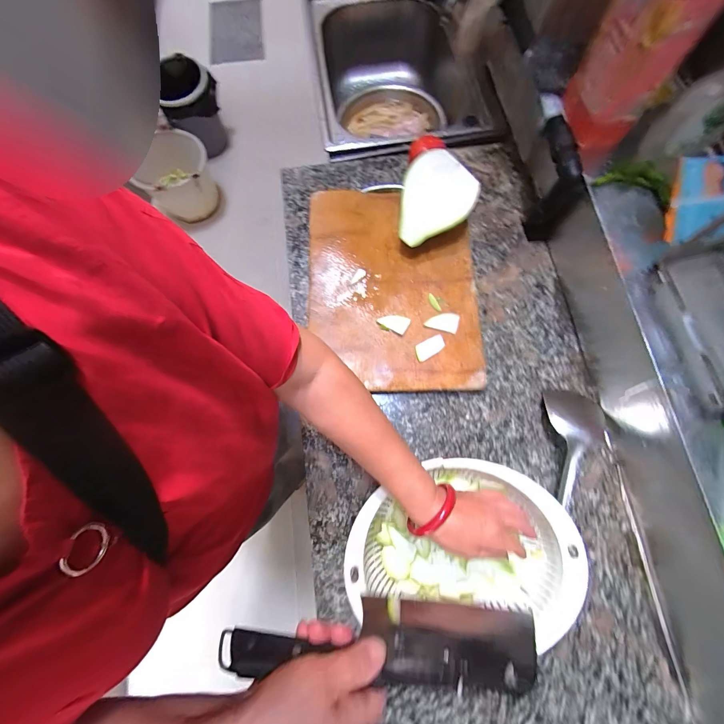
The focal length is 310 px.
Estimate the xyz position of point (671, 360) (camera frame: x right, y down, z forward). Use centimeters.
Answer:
(40.8, -0.2, 41.3)

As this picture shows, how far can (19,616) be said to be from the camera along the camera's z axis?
0.494 ft

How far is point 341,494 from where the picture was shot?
1.623 ft

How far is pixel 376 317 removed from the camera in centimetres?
54.8

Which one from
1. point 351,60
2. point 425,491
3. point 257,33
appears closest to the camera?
point 425,491

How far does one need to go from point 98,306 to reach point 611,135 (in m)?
0.679

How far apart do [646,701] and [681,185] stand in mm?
682

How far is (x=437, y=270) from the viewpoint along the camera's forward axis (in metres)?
0.564

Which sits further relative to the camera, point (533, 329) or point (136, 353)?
point (533, 329)

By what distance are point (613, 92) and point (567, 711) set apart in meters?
0.836

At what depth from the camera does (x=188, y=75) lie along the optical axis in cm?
131.2

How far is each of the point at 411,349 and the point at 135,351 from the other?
411mm

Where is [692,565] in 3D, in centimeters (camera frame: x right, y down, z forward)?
(47.4, 29.2, 44.9)

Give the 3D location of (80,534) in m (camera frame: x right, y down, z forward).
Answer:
(-0.153, 0.094, 0.170)

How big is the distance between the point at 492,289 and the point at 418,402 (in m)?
0.251

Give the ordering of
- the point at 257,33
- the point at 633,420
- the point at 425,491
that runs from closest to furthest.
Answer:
the point at 425,491 < the point at 633,420 < the point at 257,33

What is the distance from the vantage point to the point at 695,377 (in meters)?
0.391

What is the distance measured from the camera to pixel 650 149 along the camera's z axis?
0.454 m

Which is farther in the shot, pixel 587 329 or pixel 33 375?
pixel 587 329

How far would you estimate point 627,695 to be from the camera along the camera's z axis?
42.3 cm

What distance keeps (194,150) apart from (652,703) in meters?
1.952

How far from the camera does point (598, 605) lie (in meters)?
0.449

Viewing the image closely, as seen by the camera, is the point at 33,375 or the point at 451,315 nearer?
the point at 33,375
